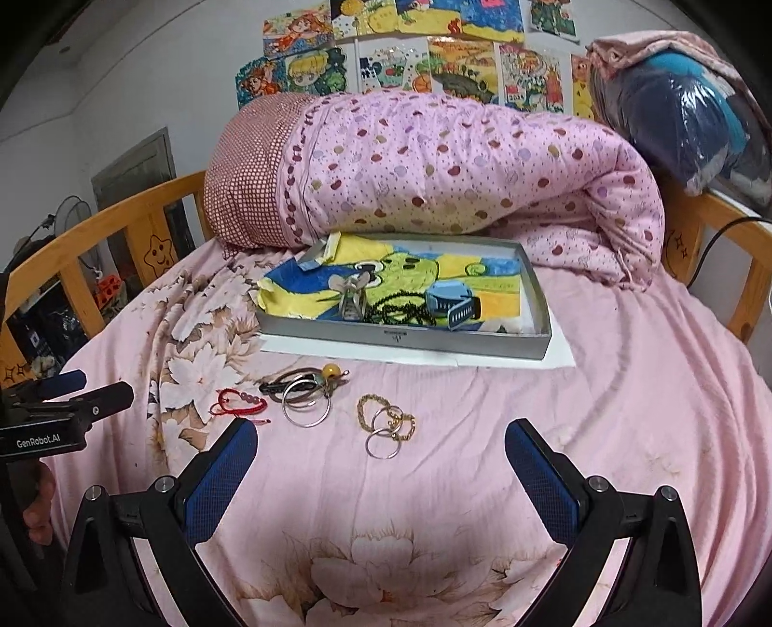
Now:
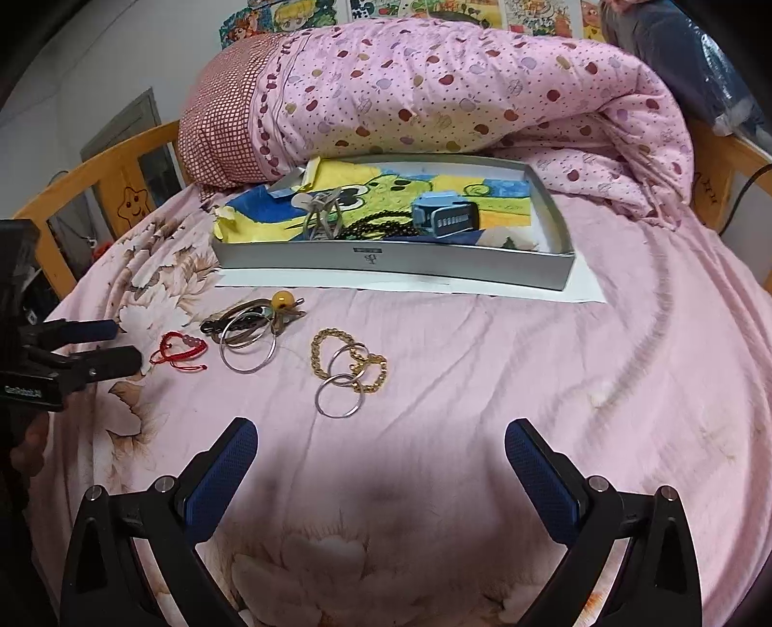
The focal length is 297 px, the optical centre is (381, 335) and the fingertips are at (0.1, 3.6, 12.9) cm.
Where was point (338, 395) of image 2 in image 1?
[381, 443]
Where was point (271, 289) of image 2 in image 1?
[316, 358]
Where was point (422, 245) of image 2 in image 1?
[438, 331]
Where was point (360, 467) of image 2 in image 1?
[402, 490]
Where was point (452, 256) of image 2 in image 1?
[459, 338]
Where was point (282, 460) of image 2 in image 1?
[345, 489]
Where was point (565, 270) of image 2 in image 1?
[544, 346]
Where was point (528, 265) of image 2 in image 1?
[515, 343]
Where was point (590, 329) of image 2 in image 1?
[561, 389]
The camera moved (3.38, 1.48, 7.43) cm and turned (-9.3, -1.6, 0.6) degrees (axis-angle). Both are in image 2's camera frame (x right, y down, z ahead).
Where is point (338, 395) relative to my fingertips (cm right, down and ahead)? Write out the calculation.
In image 1: (381, 443)
Lens distortion: small
Corrected for the turn = (381, 443) rotated by (9.3, 1.6, -0.6) degrees = (390, 391)
Parallax in x = 390 - 338 = 52 px
Pixels from centre = 390 - 381 = 9 px
Depth = (focal length * move right - pixels from centre * move ahead) / parallax = (297 * 3.38 - 9 * 7.43) / 52 = (1003.86 - 66.87) / 52 = 936.99 / 52 = 18.0 cm
Right of the camera = (x - centre x) * depth / focal length = (338 - 381) * 18.0 / 297 = -2.6 cm
Down from the camera = (y - centre y) * depth / focal length = (395 - 335) * 18.0 / 297 = 3.6 cm
Offset = (right, down, depth) - fingertips = (-2.6, 3.6, 18.0) - (0.1, 3.6, 12.9) = (-2.7, 0.0, 5.1) cm
Would the fingertips close on that exact spot? no
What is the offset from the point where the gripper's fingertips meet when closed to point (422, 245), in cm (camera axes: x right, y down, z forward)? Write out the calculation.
In image 1: (438, 331)
Lens distortion: too large to triangulate
Estimated depth: about 21.1 cm
Right of the camera: about 3.1 cm
Down from the camera: about -6.7 cm
Offset = (right, down, depth) - fingertips = (3.1, -6.7, 21.1) - (0.1, 3.6, 12.9) = (3.0, -10.3, 8.2) cm
Would the fingertips close on that exact spot? no
